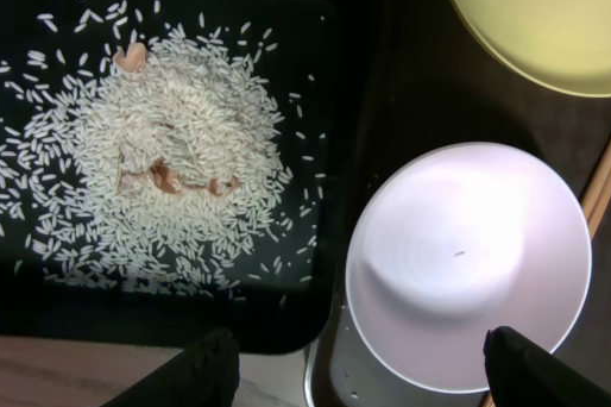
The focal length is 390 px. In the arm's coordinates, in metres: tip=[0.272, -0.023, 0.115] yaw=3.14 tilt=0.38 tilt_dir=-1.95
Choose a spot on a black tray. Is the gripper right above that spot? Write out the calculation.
Black tray: pixel (27, 306)
Where the gripper would land: (326, 254)
Gap right in the image ≈ -0.146 m
Gap up in the image ≈ -0.023 m
Image right, in the arm's axes = (cos(yaw), sin(yaw)) = (cos(3.14), sin(3.14)) = (-1.000, 0.002)
Image up, in the arm's axes = (-sin(yaw), cos(yaw)) = (-0.002, -1.000)
Move = gap right × image right + gap up × image up = -0.146 × (-1.000, 0.002) + (-0.023) × (-0.002, -1.000) = (0.146, 0.023) m
New position = tip + move = (0.272, -0.023) + (0.146, 0.023) = (0.418, 0.000) m
Length of the move = √(0.146² + 0.023²) = 0.148 m
Lined up (within 0.02 m)? 0.148 ≥ 0.02, so no
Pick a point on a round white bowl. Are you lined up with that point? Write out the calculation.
Round white bowl: pixel (468, 260)
Where the gripper would land: (326, 254)
Gap right in the image ≈ 0.083 m
Gap up in the image ≈ -0.007 m
Image right, in the arm's axes = (cos(yaw), sin(yaw)) = (cos(3.14), sin(3.14)) = (-1.000, 0.002)
Image up, in the arm's axes = (-sin(yaw), cos(yaw)) = (-0.002, -1.000)
Move = gap right × image right + gap up × image up = 0.083 × (-1.000, 0.002) + (-0.007) × (-0.002, -1.000) = (-0.083, 0.007) m
New position = tip + move = (0.272, -0.023) + (-0.083, 0.007) = (0.189, -0.016) m
Length of the move = √((-0.083)² + 0.007²) = 0.083 m
Lined up (within 0.02 m)? 0.083 ≥ 0.02, so no
